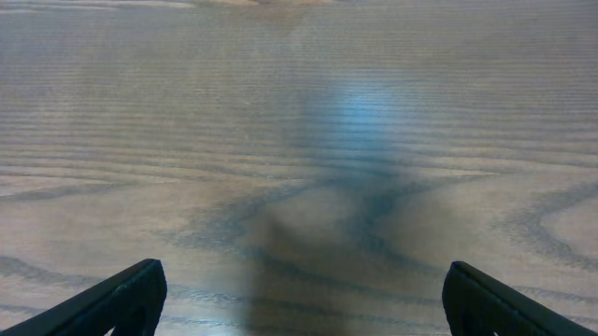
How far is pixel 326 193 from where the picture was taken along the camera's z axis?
0.686 feet

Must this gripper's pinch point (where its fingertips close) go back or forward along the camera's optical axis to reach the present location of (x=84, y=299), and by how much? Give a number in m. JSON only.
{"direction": "back", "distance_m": 0.029}

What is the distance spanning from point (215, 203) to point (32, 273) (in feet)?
0.408

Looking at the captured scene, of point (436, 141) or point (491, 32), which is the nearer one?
point (436, 141)

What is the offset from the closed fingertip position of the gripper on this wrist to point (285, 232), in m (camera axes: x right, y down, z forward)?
(-0.010, 0.009, 0.104)

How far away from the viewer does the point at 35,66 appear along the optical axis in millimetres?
268

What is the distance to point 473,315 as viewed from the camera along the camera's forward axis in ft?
0.260

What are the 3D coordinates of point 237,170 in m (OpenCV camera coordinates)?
(-0.046, 0.001, 0.219)

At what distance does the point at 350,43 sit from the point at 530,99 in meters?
0.149

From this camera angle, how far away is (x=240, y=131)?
232mm

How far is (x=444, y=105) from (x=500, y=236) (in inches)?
4.05

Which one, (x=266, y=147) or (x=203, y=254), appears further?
(x=266, y=147)

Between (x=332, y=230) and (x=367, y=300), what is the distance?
4.7 cm

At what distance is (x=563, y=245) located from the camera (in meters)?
0.189

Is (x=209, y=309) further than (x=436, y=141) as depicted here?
No

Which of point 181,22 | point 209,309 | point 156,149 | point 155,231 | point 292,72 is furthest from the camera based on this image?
point 181,22

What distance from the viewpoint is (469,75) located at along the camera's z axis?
24.6 centimetres

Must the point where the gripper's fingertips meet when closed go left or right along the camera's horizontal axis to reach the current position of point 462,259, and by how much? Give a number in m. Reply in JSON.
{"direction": "right", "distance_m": 0.102}

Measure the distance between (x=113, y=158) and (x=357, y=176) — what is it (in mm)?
182

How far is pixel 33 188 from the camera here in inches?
8.64

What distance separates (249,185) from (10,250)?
0.542 feet

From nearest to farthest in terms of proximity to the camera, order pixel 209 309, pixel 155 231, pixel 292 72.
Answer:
pixel 209 309
pixel 155 231
pixel 292 72

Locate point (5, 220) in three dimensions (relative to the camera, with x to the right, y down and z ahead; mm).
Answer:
(-207, 37, 210)

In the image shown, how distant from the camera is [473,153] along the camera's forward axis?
0.712ft

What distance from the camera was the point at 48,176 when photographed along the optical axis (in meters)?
0.223

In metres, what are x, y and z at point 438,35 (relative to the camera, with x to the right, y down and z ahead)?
(0.121, -0.117, 0.265)

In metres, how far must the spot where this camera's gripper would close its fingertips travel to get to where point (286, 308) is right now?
0.100
